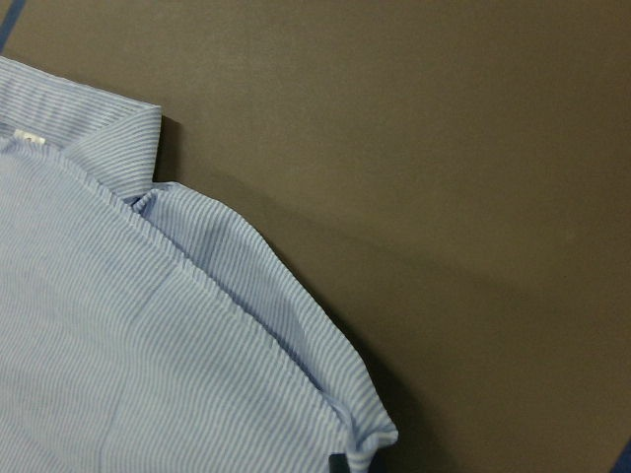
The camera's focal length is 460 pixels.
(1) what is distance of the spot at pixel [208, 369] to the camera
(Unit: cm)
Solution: 19.4 cm
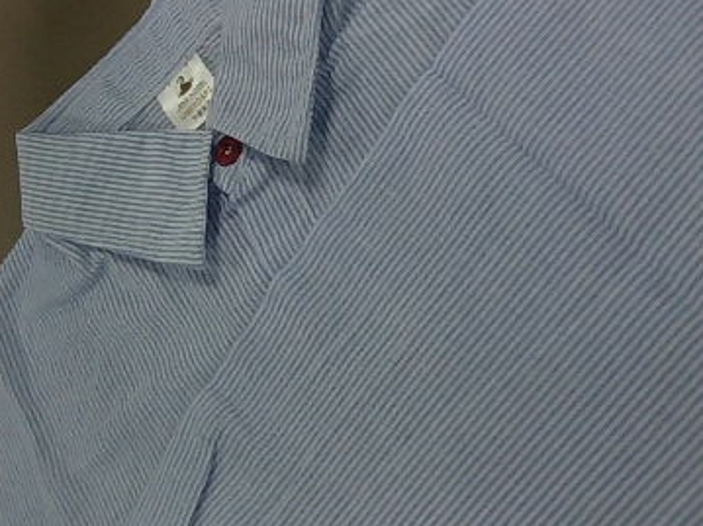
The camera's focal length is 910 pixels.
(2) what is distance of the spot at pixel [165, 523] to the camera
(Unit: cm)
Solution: 33.3 cm
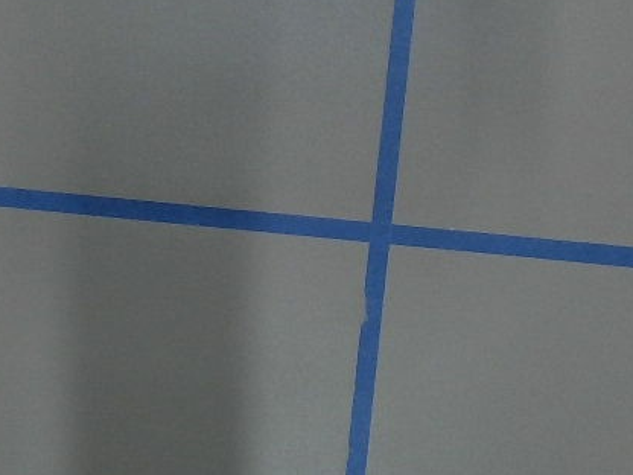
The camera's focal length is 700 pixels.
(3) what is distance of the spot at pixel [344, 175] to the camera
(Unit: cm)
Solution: 34.8 cm
